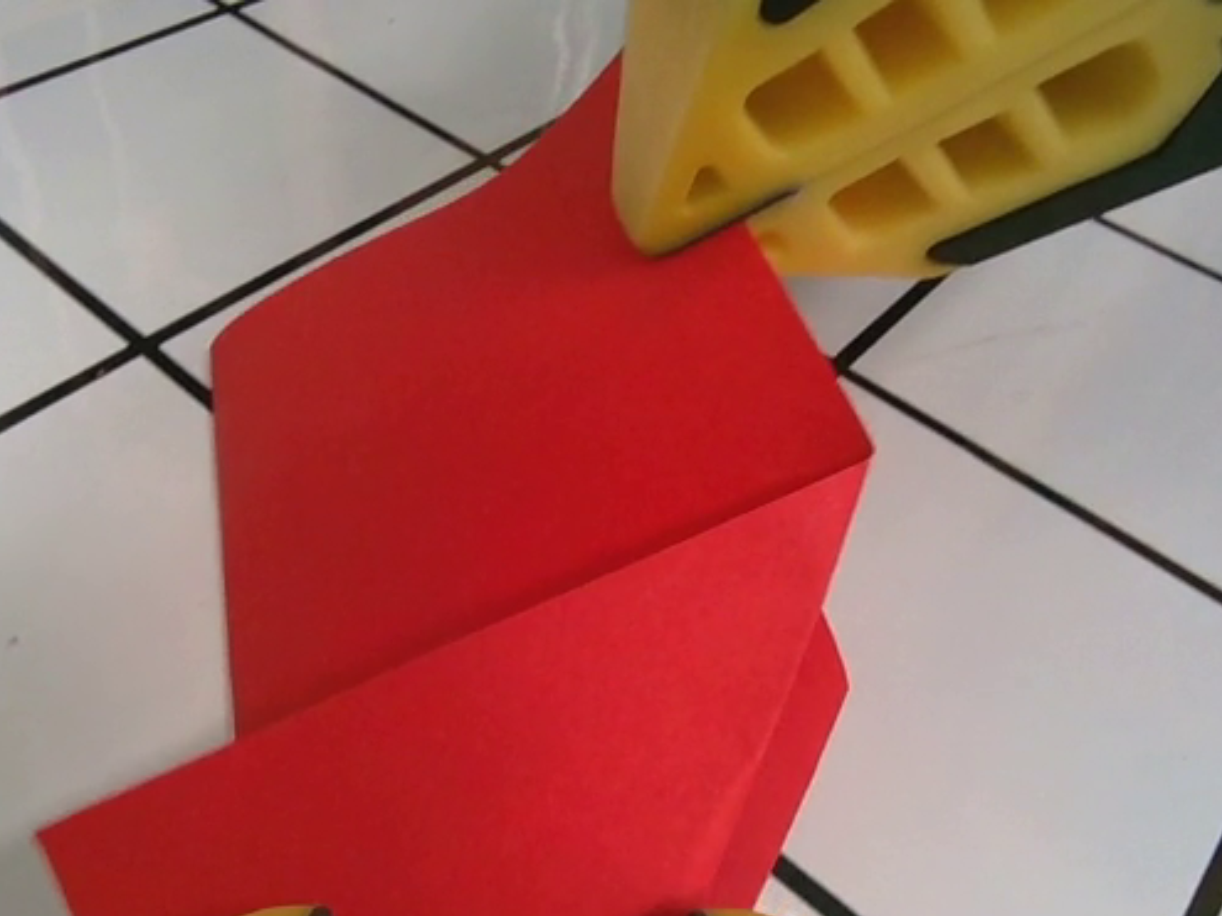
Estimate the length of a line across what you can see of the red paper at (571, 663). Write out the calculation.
Physical size ≈ 10.0 cm
Endpoints: (226, 541), (817, 751)
Size in the image = sqrt((817 - 226)^2 + (751 - 541)^2) = 627 px
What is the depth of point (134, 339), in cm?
19.3
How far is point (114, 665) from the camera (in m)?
0.151
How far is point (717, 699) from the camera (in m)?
0.106
